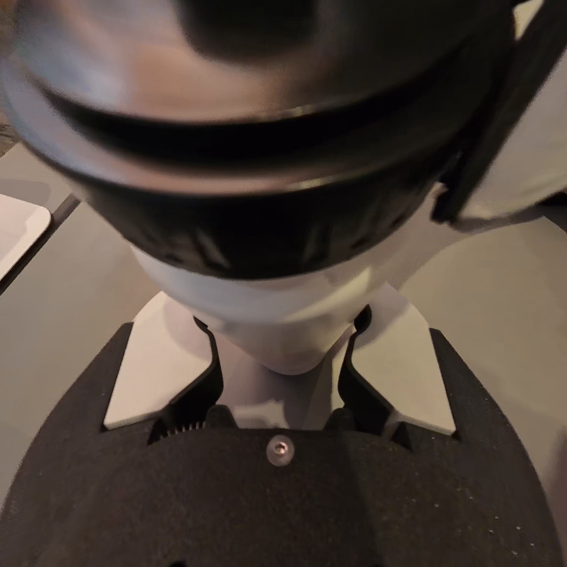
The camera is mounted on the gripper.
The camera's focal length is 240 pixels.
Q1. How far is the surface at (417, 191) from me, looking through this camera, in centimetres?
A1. About 3.8 centimetres.

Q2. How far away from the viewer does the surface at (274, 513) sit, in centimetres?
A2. About 4.1 centimetres from the camera.

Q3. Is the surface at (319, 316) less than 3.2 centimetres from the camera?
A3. no

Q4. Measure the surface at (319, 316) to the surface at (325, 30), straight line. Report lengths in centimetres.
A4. Best guess: 5.2 centimetres.

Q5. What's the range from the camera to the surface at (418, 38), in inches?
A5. 1.2 inches, roughly.

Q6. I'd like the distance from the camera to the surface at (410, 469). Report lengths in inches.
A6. It's 1.9 inches away.

